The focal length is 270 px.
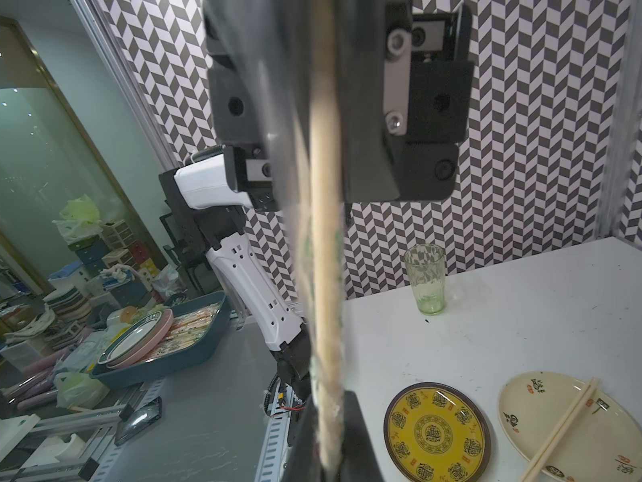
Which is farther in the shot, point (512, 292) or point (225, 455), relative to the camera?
point (512, 292)

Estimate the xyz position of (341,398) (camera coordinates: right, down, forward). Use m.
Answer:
(0.005, 0.038, 0.067)

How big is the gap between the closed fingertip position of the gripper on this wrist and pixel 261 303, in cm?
35.0

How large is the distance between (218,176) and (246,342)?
502mm

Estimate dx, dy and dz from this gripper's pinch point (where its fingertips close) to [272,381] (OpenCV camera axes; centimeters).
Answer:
(-10.4, 23.0, 47.3)

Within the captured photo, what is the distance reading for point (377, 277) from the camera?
0.760 meters

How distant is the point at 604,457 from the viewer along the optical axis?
1.077 feet

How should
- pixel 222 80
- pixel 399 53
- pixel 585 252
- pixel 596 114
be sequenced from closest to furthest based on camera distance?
pixel 399 53, pixel 222 80, pixel 596 114, pixel 585 252

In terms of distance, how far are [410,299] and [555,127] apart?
46.7 cm

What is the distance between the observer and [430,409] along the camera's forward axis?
430 millimetres

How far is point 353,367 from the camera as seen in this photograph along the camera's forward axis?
1.810 ft

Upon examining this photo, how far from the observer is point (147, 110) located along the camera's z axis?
2.004 feet

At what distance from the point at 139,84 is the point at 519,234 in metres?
0.957

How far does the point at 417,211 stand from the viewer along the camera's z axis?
683 millimetres

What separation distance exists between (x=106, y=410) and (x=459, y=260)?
0.947 metres

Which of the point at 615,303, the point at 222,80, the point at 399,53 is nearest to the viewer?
the point at 399,53

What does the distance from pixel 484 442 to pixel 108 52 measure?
925mm

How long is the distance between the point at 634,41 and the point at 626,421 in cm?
62.9

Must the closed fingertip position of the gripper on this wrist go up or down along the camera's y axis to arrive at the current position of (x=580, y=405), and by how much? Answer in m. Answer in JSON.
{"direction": "down", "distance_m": 0.167}

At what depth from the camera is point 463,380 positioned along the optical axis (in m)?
0.467

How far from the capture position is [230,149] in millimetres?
121

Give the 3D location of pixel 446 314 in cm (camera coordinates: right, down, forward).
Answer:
(28.2, 15.5, 60.4)

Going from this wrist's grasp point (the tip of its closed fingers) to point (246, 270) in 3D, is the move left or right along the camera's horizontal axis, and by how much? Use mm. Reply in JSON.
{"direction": "left", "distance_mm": 116}

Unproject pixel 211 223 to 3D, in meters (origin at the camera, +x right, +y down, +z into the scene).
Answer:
(-0.166, -0.023, 0.407)

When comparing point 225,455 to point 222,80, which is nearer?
point 222,80

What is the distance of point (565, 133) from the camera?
0.600 meters

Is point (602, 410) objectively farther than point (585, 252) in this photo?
No
